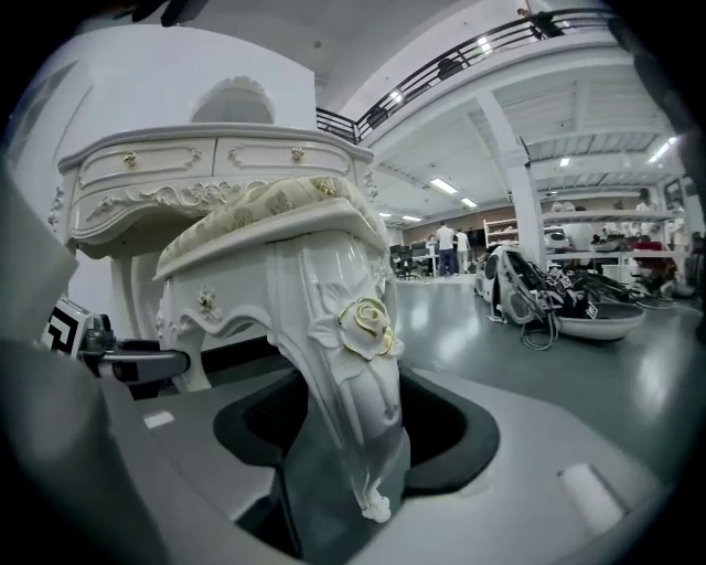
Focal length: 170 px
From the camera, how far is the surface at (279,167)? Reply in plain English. The camera sees the surface at (279,167) at a depth of 13.4 in.
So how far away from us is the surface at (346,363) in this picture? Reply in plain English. The camera is separated from the surface at (346,363) by 2.6 in.
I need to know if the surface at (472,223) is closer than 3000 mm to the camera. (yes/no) No.
